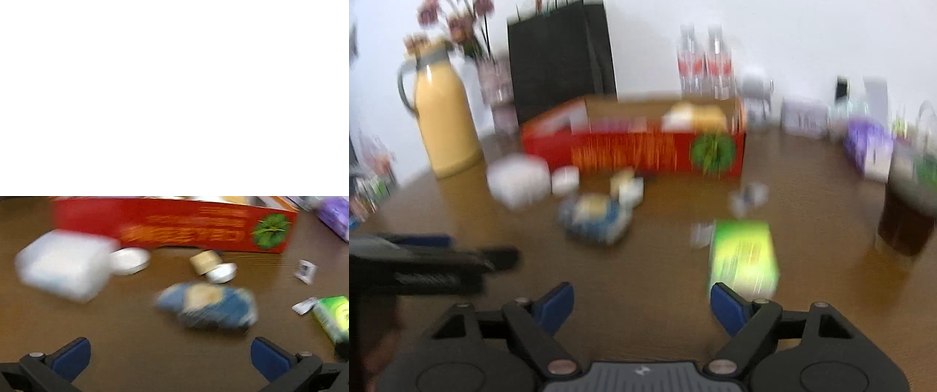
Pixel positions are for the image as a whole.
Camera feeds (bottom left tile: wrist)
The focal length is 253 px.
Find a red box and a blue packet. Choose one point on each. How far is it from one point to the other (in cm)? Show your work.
Red box: pixel (173, 226), depth ≈ 30.7 cm
Blue packet: pixel (206, 307), depth ≈ 22.7 cm
Gap across the image ≈ 9.5 cm
Depth gap = 30.7 - 22.7 = 8.0 cm
Total distance = √(gap across the image² + depth gap²) = √(9.5² + 8.0²) = 12.4 cm
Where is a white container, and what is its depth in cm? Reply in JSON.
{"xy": [61, 266], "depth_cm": 21.7}
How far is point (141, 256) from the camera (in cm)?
29.0
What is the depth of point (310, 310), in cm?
25.6
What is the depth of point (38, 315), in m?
0.211
